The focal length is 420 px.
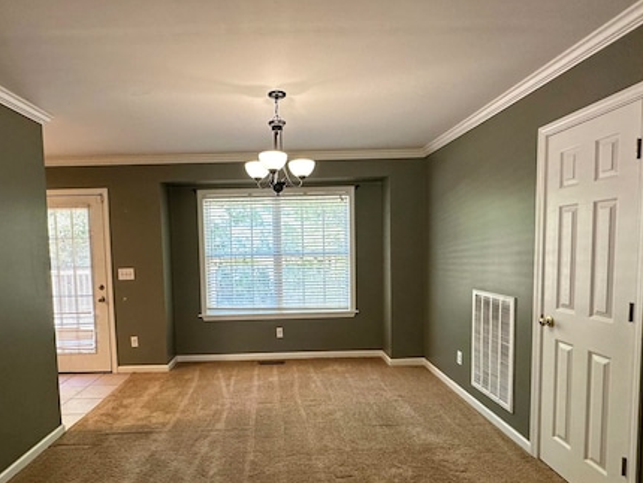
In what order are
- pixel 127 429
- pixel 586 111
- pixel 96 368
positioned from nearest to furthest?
pixel 586 111, pixel 127 429, pixel 96 368

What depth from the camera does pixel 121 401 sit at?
3779 millimetres

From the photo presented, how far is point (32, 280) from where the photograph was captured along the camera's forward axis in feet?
9.27

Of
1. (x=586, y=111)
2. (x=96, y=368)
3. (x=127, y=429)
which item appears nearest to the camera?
(x=586, y=111)

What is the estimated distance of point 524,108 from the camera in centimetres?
306

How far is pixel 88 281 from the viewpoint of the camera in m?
4.70

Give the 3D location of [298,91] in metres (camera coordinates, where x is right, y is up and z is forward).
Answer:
(-0.17, 0.98, 2.88)

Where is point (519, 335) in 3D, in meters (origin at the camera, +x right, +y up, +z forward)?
(1.39, -0.68, 3.09)

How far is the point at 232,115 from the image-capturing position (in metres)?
3.33

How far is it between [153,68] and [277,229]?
3026 mm

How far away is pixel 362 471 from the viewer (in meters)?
2.59

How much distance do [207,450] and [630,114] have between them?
3.12 metres

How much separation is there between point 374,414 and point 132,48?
10.3 feet

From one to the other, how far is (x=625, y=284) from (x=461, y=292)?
196 cm

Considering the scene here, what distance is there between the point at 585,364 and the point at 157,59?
2845mm

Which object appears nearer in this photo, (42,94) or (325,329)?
(42,94)

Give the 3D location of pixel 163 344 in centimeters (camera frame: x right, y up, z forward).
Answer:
(-186, -122, 474)

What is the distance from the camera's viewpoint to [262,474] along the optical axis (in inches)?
99.5

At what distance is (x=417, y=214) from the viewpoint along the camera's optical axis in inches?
198

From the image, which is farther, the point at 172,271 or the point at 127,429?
the point at 172,271

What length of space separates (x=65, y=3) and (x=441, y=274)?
3856mm

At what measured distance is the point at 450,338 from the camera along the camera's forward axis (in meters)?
4.30

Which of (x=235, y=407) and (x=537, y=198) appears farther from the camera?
(x=235, y=407)
